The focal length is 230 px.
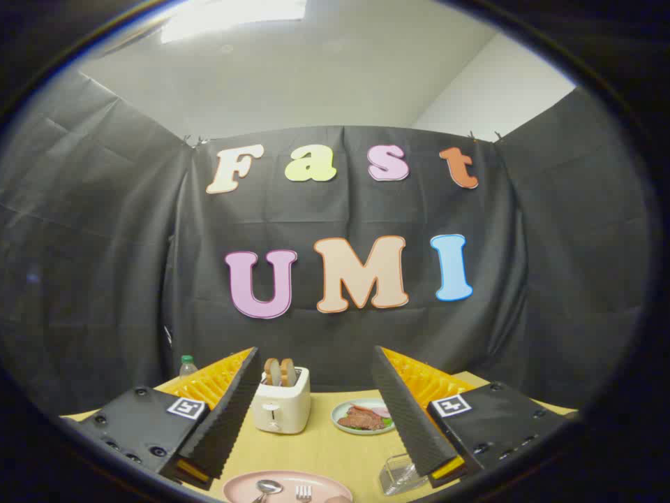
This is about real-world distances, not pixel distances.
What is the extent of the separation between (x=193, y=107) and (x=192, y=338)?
221.0 cm

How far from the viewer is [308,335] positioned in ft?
2.626

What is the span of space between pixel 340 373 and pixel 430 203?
875mm

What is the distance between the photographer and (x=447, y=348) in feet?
2.505

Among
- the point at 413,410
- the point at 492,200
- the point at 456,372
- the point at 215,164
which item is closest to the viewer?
the point at 413,410

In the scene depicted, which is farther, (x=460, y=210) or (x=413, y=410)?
(x=460, y=210)

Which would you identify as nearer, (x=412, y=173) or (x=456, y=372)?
(x=456, y=372)

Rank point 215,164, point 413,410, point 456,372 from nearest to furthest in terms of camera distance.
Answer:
point 413,410
point 456,372
point 215,164

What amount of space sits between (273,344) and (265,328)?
79mm

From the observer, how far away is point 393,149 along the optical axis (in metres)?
0.974

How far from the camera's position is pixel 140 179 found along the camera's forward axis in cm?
75.9

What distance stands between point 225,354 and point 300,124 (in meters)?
2.197

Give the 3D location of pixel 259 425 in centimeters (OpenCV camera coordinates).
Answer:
(-17.4, 48.1, 37.2)

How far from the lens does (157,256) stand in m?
0.824

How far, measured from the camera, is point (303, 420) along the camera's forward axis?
402mm

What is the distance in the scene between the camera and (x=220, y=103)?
146.5 centimetres

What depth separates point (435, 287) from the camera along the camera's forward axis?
2.720 ft

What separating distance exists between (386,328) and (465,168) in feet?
3.121

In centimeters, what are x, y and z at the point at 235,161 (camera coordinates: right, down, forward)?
(-49.0, -52.8, 98.8)

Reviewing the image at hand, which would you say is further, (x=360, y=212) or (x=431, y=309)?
(x=360, y=212)

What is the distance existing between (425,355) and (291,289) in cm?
61.3

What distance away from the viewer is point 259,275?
855 millimetres

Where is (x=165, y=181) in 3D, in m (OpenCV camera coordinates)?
(-0.881, -0.435, 0.903)
